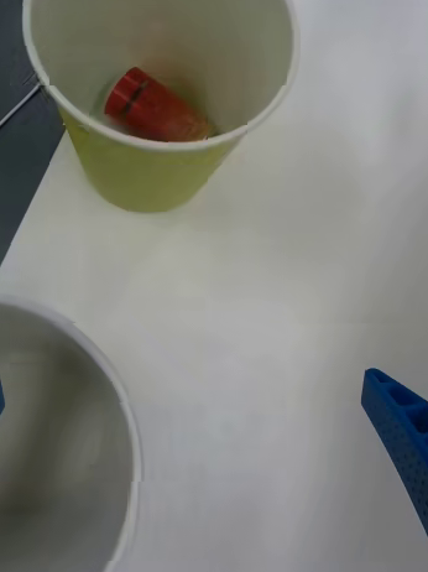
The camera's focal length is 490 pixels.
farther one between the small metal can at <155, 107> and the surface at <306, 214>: the surface at <306, 214>
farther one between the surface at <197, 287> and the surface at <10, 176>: the surface at <10, 176>
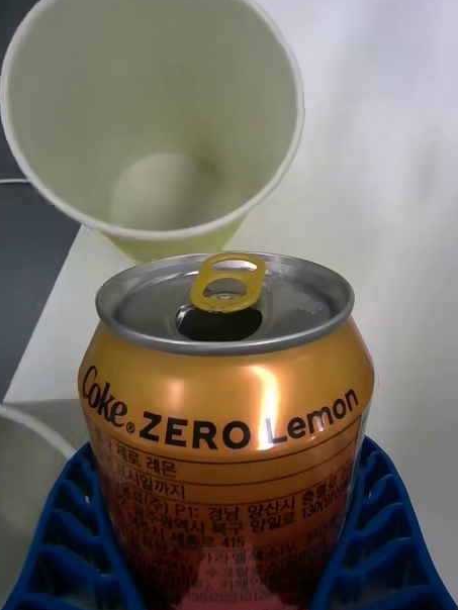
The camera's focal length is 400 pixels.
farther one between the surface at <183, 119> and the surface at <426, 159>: the surface at <426, 159>
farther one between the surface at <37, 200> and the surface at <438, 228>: the surface at <37, 200>
